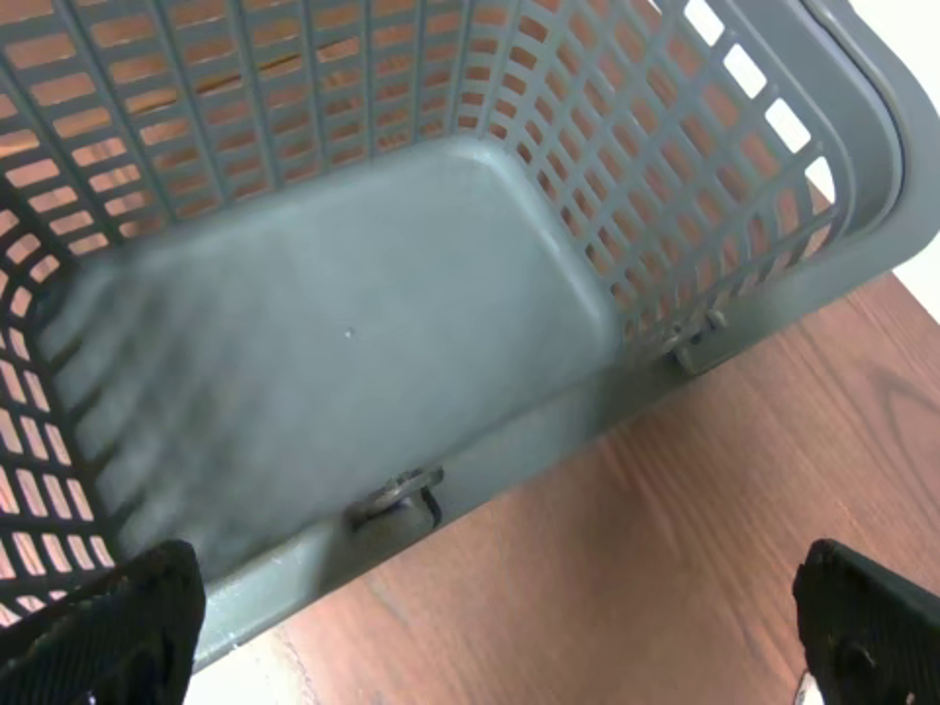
| the grey basket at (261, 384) sideways distance from gripper (cm; use signs: + is right) | -15 |
| forward gap from the fingertips along the approach axis to the grey basket (cm) | 29 |
